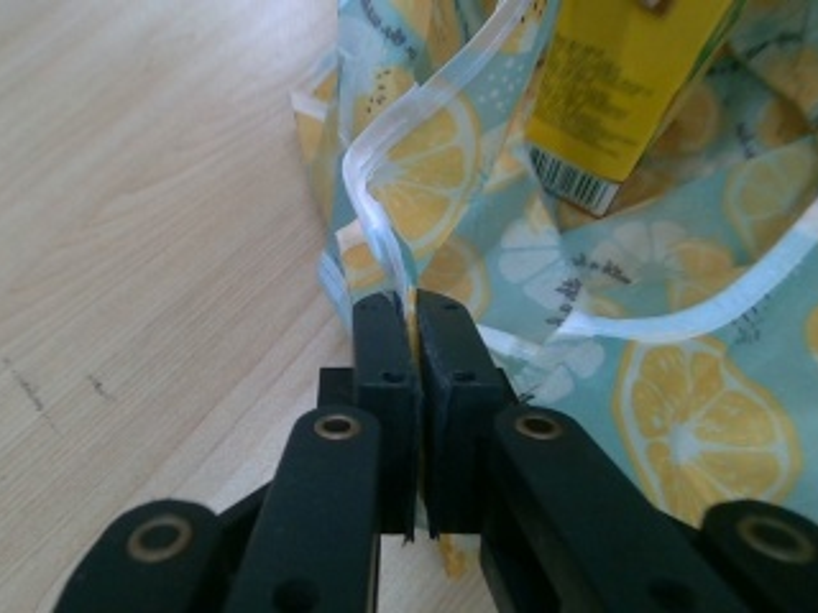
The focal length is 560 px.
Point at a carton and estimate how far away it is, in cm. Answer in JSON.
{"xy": [627, 88], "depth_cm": 16.8}
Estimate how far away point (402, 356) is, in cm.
8.4
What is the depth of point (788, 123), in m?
0.210
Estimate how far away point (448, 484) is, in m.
0.079
